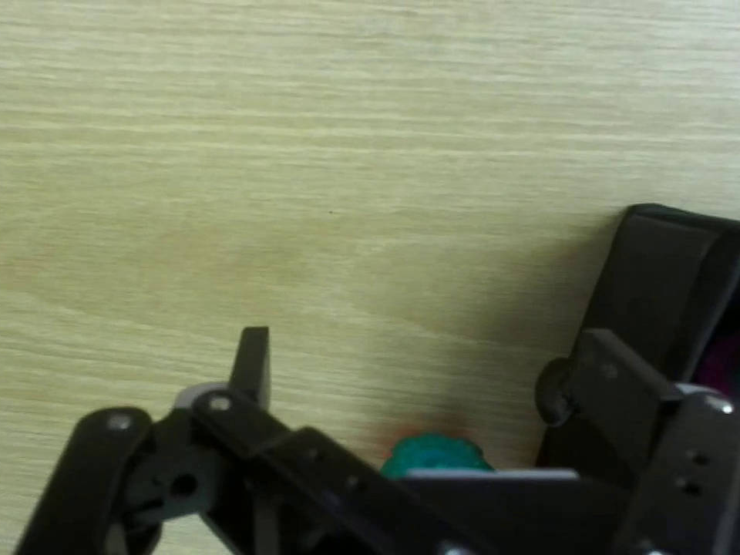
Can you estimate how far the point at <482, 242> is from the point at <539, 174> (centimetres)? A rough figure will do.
About 3 cm
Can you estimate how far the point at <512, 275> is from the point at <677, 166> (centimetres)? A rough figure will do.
About 7 cm
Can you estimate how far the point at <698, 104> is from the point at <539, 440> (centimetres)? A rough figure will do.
About 14 cm
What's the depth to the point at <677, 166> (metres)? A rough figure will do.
About 0.22 m
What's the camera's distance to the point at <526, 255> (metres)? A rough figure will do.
About 0.23 m
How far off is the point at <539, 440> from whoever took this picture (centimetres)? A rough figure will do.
About 25 cm
